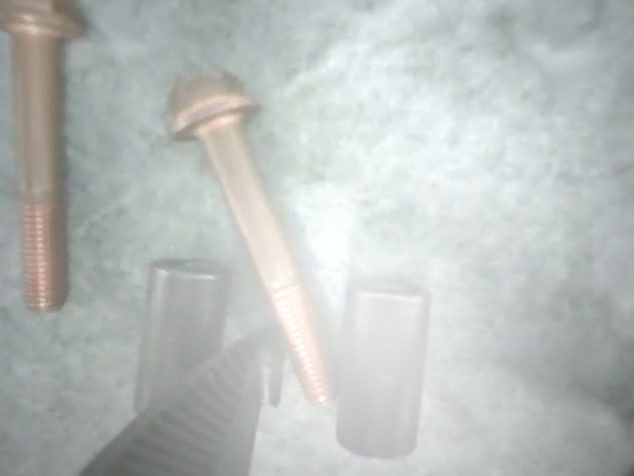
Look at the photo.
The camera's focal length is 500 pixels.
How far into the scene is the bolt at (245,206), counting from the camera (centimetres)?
Approximately 11 centimeters.
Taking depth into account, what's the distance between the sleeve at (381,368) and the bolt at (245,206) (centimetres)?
About 4 centimeters.
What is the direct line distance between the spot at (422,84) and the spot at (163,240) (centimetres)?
approx 7 centimeters
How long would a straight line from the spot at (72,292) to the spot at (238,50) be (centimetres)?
Looks like 7 centimeters.
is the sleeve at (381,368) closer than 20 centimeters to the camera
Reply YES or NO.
YES.
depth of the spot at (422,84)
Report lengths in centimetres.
Depth: 11 centimeters.
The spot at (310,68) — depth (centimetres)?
About 11 centimeters.
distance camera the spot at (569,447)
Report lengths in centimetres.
11 centimeters from the camera.
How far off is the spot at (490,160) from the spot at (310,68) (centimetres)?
Close to 4 centimeters.
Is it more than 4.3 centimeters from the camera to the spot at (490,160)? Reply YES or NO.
YES.
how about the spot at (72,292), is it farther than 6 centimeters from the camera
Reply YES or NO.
YES.
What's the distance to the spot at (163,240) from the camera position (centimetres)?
I'd estimate 12 centimeters.
